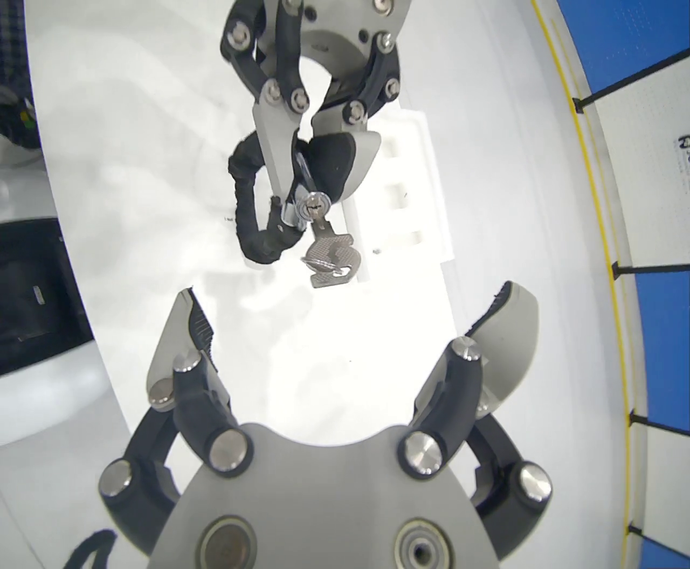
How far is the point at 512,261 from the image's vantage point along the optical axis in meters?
1.542

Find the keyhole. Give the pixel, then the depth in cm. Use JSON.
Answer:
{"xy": [312, 203], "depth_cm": 12.9}

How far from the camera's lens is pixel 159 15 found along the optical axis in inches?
14.10

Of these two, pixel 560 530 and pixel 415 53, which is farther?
pixel 560 530

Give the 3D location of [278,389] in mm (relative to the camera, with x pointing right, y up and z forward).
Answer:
(-93, -187, 413)

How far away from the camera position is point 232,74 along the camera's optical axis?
1.314 feet

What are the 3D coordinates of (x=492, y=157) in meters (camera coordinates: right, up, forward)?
(0.959, 0.712, 1.507)

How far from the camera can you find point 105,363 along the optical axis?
326mm

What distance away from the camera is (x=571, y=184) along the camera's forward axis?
1855 mm

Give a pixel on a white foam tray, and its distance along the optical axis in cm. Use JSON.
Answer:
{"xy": [418, 178], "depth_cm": 48.7}

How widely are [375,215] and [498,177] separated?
1.503 m

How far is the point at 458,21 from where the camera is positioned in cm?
145.3

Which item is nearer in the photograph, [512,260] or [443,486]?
[443,486]

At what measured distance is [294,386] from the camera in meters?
0.423

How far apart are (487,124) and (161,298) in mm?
1894

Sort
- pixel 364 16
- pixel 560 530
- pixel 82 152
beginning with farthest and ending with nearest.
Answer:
1. pixel 560 530
2. pixel 82 152
3. pixel 364 16

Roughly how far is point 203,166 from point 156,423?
0.400 m

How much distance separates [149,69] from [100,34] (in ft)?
0.279

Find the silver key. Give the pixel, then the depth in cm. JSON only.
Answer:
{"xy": [329, 259], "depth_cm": 11.1}

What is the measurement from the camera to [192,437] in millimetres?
62
